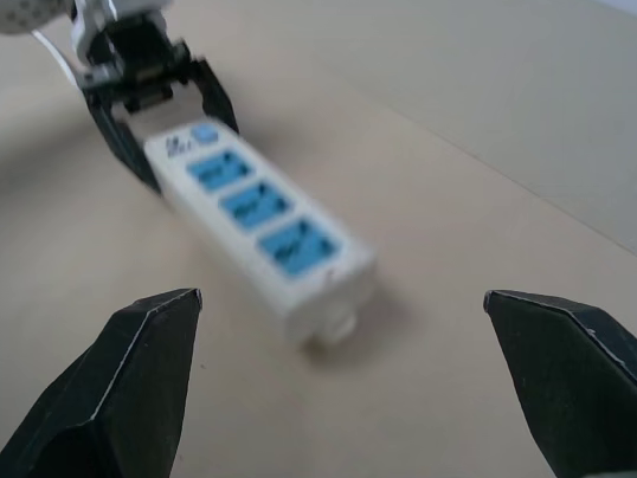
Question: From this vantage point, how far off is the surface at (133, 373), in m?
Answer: approximately 0.065 m

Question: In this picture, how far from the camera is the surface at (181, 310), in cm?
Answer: approximately 9.1 cm

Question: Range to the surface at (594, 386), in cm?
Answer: approximately 6.9 cm

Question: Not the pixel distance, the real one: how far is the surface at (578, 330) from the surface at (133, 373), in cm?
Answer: approximately 6.7 cm

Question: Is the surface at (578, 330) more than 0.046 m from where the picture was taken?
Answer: yes

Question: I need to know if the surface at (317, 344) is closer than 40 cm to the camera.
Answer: yes

